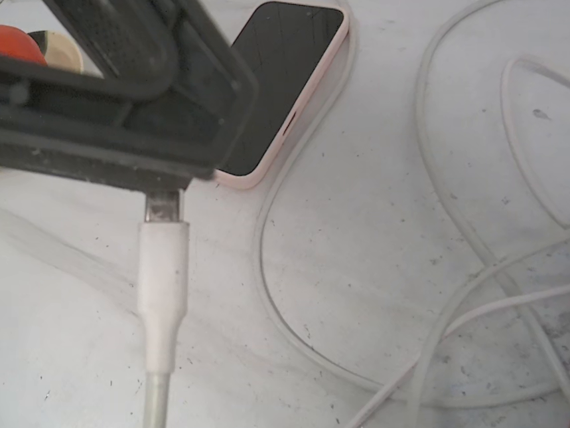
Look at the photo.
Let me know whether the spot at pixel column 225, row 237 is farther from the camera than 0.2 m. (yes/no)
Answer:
Yes
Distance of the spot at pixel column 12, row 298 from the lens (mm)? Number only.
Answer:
279
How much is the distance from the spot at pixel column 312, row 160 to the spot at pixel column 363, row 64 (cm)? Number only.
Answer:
8.0
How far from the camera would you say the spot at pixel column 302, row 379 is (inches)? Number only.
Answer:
9.6
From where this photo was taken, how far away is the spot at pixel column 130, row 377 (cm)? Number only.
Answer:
24.8
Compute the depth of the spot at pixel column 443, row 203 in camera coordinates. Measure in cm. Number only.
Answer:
28.5
